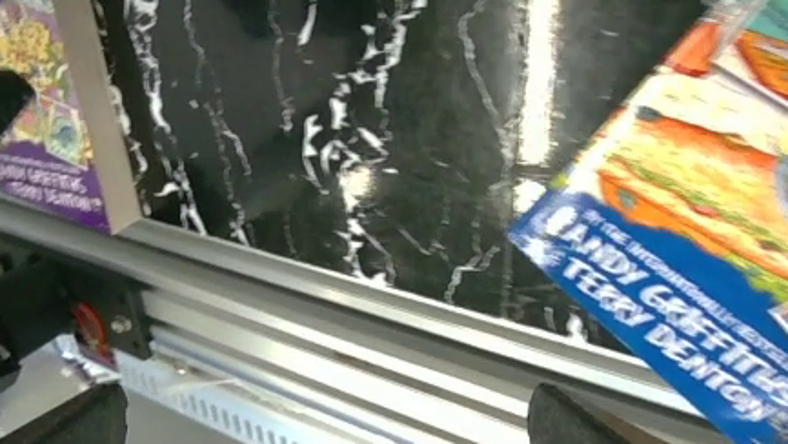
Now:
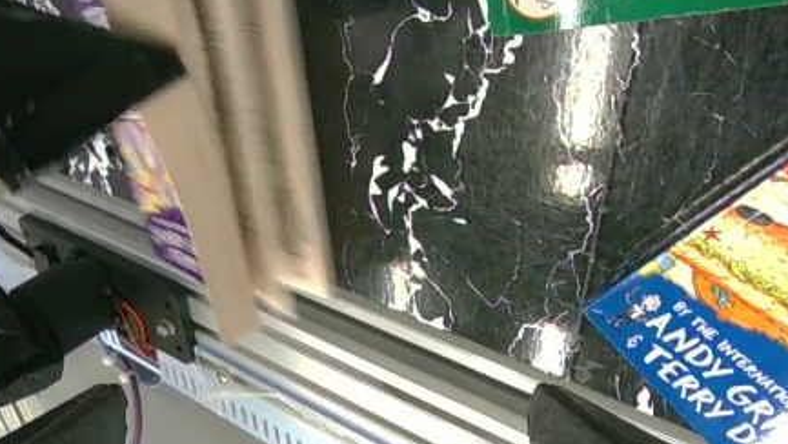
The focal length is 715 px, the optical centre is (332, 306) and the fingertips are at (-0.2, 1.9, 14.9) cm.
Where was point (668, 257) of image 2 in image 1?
[575, 167]
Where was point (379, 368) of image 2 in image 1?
[331, 337]
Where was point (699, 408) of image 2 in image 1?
[622, 317]
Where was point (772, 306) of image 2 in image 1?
[671, 201]
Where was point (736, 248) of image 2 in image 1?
[633, 147]
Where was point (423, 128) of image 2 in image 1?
[348, 82]
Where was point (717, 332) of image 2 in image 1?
[628, 235]
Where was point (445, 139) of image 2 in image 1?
[370, 90]
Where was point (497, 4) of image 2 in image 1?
out of view
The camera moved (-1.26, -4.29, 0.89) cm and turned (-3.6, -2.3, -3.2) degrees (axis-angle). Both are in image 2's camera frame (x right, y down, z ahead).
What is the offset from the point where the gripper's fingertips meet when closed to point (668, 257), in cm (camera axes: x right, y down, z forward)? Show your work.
In image 1: (575, 167)
Lens distortion: small
Corrected for the turn = (575, 167) rotated by (3.6, 2.3, 3.2) degrees = (620, 132)
Disparity in y = 132 − 257 = -125 px
Pixels from centre = 132 − 306 = -174 px
Depth = (focal length × move down − pixels from centre × move ahead) ÷ disparity = (715 × (-4.29) − (-174) × 0.89) ÷ (-125) = (-3067.35 − (-154.86)) ÷ (-125) = -2912.49 ÷ (-125) = 23.3 cm
Right of the camera = (x − centre x) × depth ÷ focal length = (668 − 332) × 23.3 ÷ 715 = 10.9 cm
Down from the camera = (y − centre y) × depth ÷ focal length = (257 − 306) × 23.3 ÷ 715 = -1.6 cm
Offset = (right, down, depth) − fingertips = (10.9, -1.6, 23.3) − (-0.2, 1.9, 14.9) = (11.1, -3.5, 8.4) cm
Would the fingertips close on that exact spot? no
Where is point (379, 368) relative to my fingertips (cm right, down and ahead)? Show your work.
In image 1: (331, 337)
Lens distortion: small
Corrected for the turn = (331, 337) rotated by (3.6, 2.3, 3.2) degrees = (359, 293)
Disparity in y = 293 − 368 = -75 px
Pixels from centre = 293 − 306 = -13 px
Depth = (focal length × move down − pixels from centre × move ahead) ÷ disparity = (715 × (-4.29) − (-13) × 0.89) ÷ (-75) = (-3067.35 − (-11.57)) ÷ (-75) = -3055.78 ÷ (-75) = 40.7 cm
Right of the camera = (x − centre x) × depth ÷ focal length = (379 − 332) × 40.7 ÷ 715 = 2.7 cm
Down from the camera = (y − centre y) × depth ÷ focal length = (368 − 306) × 40.7 ÷ 715 = 3.5 cm
Offset = (right, down, depth) − fingertips = (2.7, 3.5, 40.7) − (-0.2, 1.9, 14.9) = (2.9, 1.6, 25.8) cm
Would the fingertips close on that exact spot? no
